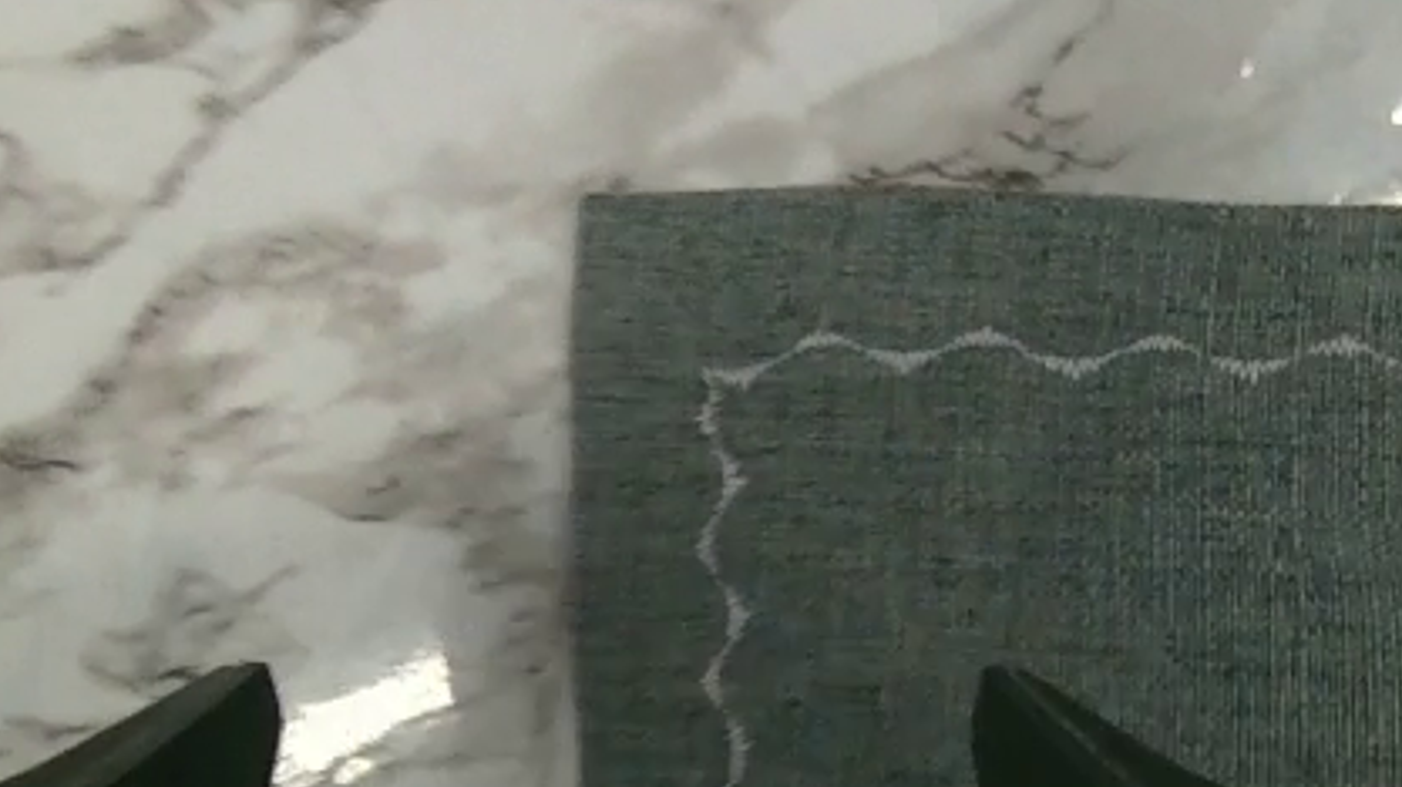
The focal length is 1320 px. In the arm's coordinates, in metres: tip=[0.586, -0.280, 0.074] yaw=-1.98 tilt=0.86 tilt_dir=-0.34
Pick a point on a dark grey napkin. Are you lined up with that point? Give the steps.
Dark grey napkin: pixel (1359, 499)
Going straight down, the gripper lands at: (661, 653)
Error right in the image ≈ 0.099 m
Error up in the image ≈ 0.022 m
Image right, in the arm's axes = (cos(yaw), sin(yaw)) = (cos(-1.98), sin(-1.98)) = (-0.398, -0.917)
Image up, in the arm's axes = (-sin(yaw), cos(yaw)) = (0.917, -0.398)
Move = error right × image right + error up × image up = 0.099 × (-0.398, -0.917) + 0.022 × (0.917, -0.398) = (-0.019, -0.100) m
Target = tip + move = (0.586, -0.280) + (-0.019, -0.100) = (0.567, -0.380) m
Distance to move = √((-0.019)² + (-0.100)²) = 0.102 m
Lined up (within 0.02 m)? 0.102 ≥ 0.02, so no
